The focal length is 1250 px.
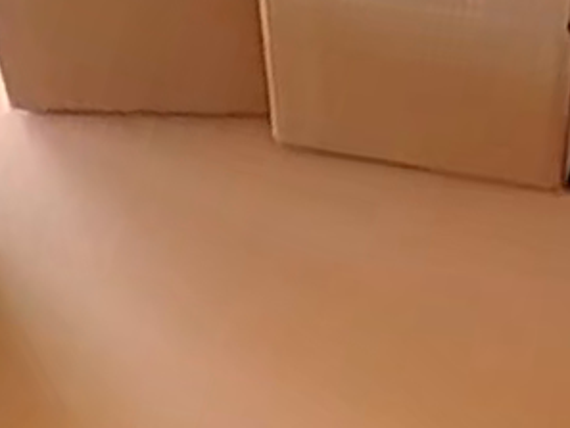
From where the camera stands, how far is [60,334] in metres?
0.737

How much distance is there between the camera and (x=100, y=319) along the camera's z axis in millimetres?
750

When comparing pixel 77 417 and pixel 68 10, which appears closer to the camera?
pixel 77 417

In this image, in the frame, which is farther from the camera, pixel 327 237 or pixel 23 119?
pixel 23 119

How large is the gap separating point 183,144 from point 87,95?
7.8 cm

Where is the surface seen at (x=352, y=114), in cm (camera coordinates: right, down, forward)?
(4.4, -6.6, 81.5)

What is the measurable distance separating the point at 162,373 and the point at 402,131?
0.223 metres

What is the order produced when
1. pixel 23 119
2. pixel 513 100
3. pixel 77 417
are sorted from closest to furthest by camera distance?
pixel 77 417 → pixel 513 100 → pixel 23 119

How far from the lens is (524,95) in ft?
2.536

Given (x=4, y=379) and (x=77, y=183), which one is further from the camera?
(x=77, y=183)

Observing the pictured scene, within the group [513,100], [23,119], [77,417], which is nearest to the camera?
[77,417]

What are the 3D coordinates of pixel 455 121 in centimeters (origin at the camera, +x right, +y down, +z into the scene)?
(11.0, -5.9, 79.6)

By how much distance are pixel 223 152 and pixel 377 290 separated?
0.508ft

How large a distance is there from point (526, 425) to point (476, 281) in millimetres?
100

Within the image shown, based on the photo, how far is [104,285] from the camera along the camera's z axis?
2.524 ft

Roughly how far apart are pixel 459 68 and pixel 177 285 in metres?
0.220

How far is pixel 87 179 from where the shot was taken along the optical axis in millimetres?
839

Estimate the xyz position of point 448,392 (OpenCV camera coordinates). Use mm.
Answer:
(98, 107, 748)

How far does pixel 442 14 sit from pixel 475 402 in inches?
9.17

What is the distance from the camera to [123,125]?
888 mm

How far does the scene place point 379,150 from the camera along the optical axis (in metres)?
0.825

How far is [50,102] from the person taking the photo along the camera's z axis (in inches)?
35.03

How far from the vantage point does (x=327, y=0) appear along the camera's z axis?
0.769 m
